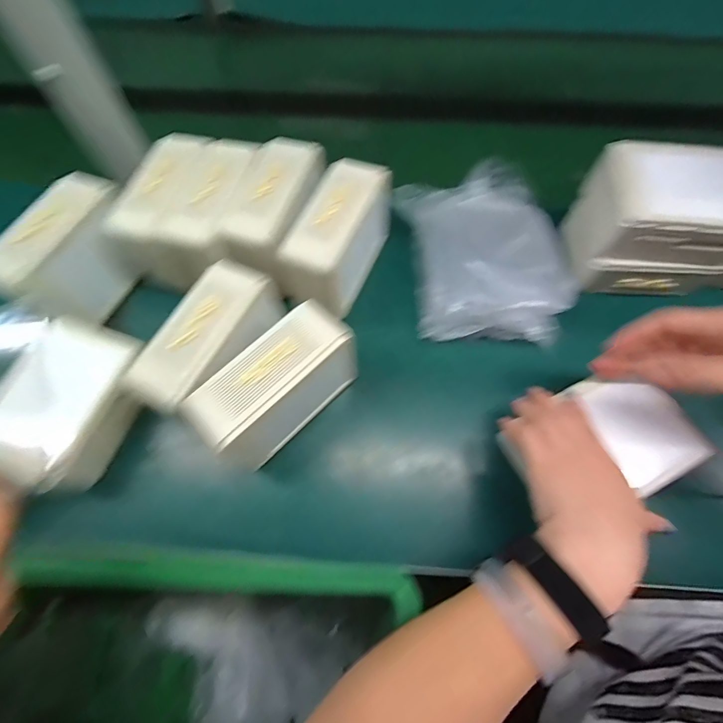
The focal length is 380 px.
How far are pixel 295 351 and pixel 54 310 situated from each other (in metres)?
0.24

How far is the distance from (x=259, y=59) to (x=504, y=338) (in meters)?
0.63

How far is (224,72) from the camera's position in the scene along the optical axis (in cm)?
68.0

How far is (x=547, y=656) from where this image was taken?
213mm

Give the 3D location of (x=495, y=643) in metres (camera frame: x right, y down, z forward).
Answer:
(0.077, 0.163, 0.221)

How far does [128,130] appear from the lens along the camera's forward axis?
1.360 ft

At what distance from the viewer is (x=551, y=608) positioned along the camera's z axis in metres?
0.22

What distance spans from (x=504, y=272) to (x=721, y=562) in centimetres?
35.9

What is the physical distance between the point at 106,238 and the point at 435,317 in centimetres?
33.7

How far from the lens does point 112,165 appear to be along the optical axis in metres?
0.42

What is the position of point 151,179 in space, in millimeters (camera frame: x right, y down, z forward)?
(-210, -183, 384)

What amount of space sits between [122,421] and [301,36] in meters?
0.66

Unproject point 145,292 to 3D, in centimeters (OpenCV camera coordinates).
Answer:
(-25.7, -8.3, 45.5)

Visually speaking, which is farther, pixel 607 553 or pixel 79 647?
pixel 79 647

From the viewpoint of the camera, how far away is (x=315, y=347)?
1.050ft

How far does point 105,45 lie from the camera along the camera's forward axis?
24.61 inches

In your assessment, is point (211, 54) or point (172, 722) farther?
point (211, 54)

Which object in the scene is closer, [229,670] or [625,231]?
[625,231]

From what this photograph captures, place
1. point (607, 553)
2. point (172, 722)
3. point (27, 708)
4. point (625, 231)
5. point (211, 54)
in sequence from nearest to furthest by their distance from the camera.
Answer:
point (607, 553)
point (625, 231)
point (27, 708)
point (172, 722)
point (211, 54)

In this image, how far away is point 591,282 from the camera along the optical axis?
42.9 cm

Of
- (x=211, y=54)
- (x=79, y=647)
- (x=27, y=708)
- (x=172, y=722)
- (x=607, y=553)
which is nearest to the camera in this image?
(x=607, y=553)

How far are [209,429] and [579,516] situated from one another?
267mm

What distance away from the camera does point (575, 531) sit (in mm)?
240
